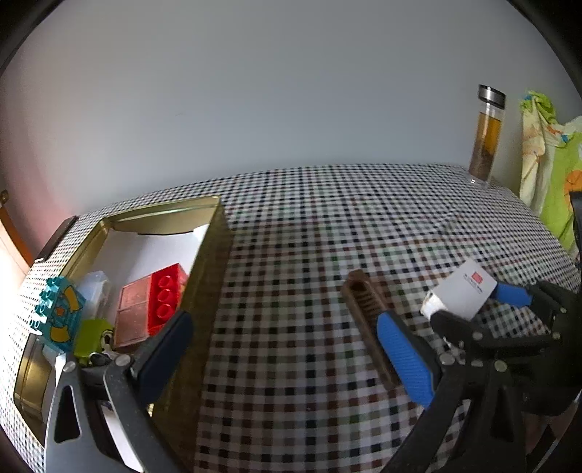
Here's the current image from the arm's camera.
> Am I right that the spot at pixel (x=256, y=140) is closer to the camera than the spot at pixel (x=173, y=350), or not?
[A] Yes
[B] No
[B]
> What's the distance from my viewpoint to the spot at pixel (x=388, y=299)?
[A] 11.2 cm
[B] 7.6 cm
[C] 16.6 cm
[C]
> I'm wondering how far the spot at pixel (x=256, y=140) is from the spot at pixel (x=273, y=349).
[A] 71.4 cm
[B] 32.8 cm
[B]
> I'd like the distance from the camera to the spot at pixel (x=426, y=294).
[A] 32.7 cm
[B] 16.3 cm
[B]
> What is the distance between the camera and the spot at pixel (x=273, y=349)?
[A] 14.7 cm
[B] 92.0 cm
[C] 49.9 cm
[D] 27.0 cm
[A]
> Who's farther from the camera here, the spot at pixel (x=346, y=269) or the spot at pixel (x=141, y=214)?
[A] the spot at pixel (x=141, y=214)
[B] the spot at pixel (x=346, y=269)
[A]
